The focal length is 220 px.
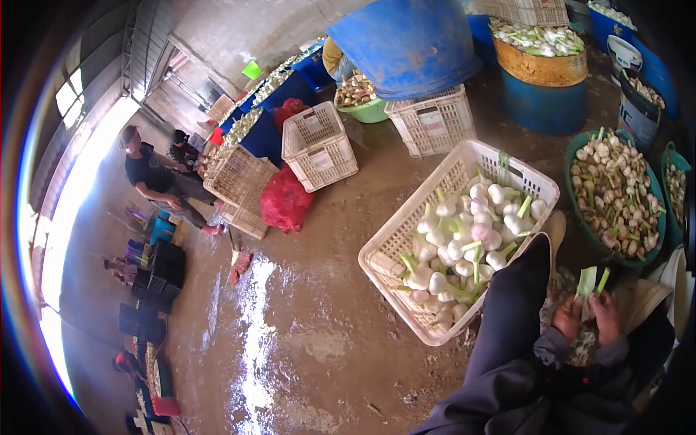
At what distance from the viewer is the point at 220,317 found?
4.322ft

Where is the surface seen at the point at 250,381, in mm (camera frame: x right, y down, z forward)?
(-652, 936, 912)

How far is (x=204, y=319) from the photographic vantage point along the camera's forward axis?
4.723 feet

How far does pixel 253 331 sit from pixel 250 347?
105 millimetres

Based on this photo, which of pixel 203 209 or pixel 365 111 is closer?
pixel 365 111

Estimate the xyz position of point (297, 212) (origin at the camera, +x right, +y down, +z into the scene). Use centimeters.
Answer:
(-39.3, -4.9, 129.1)

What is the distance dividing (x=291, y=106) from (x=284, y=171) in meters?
0.73

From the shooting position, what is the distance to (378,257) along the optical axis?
685 millimetres

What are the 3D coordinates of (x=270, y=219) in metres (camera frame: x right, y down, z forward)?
(-0.549, -0.005, 1.247)

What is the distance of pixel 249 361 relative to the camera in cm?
98.1

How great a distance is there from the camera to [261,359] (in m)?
0.95

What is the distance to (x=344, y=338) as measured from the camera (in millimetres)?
824

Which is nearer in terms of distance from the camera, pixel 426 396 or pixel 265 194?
pixel 426 396

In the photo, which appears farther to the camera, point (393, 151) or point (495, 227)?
point (393, 151)

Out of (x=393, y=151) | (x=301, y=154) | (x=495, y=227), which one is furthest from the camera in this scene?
(x=393, y=151)

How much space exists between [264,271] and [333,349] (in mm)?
677

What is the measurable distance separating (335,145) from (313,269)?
0.63 m

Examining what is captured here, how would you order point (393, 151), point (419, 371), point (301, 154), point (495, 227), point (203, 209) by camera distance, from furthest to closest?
point (203, 209), point (393, 151), point (301, 154), point (419, 371), point (495, 227)

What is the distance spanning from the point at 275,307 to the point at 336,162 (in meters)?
0.85

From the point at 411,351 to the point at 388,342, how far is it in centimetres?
9.6

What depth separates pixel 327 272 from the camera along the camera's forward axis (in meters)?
1.01

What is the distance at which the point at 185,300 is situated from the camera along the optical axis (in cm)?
183.9

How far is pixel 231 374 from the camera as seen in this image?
100.8 cm
